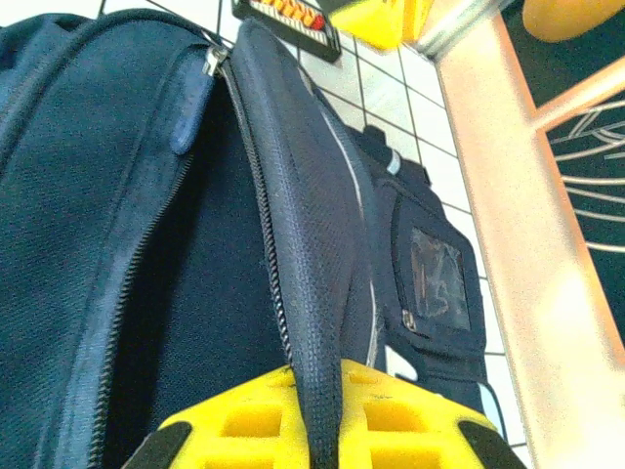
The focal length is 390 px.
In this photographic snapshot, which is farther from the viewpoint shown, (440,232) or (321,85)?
(321,85)

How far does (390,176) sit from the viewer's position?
33.0cm

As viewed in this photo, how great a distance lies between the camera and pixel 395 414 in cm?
7.1

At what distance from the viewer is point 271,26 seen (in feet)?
1.43

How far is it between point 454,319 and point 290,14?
38.0cm

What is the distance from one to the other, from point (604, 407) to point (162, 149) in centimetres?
52.7

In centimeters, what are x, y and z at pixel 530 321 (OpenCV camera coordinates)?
(29.0, 11.1, 50.8)

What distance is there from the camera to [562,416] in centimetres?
45.5

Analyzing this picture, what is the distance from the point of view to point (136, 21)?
14.5 centimetres

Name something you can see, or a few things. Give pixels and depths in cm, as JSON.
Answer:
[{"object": "black calculator", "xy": [285, 14], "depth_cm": 44.1}]

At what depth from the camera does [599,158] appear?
1.589 feet

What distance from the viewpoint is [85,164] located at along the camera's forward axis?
11.6 centimetres

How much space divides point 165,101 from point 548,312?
525 mm

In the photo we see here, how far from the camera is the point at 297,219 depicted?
0.253 feet

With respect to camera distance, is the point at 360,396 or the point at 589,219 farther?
the point at 589,219

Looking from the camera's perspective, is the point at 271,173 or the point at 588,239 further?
the point at 588,239

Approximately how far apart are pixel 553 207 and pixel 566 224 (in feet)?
0.10

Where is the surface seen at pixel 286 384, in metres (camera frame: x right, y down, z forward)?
(-0.005, 0.030, 0.078)
